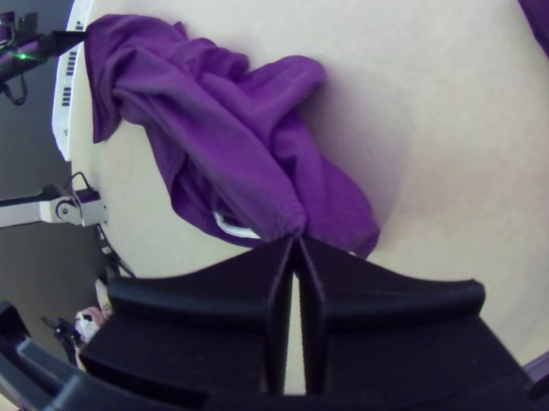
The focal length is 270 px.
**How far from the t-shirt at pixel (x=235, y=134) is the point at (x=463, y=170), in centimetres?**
16.5 centimetres

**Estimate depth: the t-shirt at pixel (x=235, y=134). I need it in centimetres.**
17.8 centimetres

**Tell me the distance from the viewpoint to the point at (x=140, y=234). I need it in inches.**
16.8 inches

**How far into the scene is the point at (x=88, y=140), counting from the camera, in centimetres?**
50.8 centimetres

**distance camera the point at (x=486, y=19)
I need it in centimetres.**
11.2 centimetres

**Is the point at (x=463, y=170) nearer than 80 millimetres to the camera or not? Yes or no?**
No

